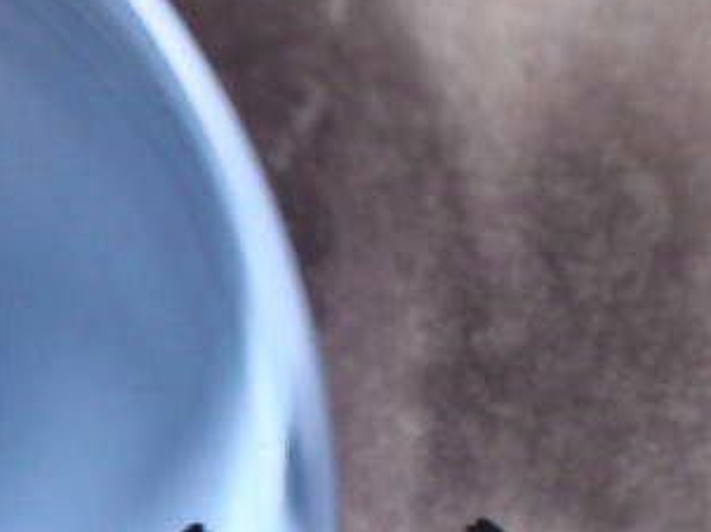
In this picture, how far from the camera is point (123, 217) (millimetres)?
139 millimetres
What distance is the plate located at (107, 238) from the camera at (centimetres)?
14.1 centimetres
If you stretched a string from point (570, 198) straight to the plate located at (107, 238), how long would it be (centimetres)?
6.0 centimetres
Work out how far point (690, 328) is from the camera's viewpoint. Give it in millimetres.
126 millimetres
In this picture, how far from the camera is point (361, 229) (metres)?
0.140 metres
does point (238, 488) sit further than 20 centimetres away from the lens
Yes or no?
no
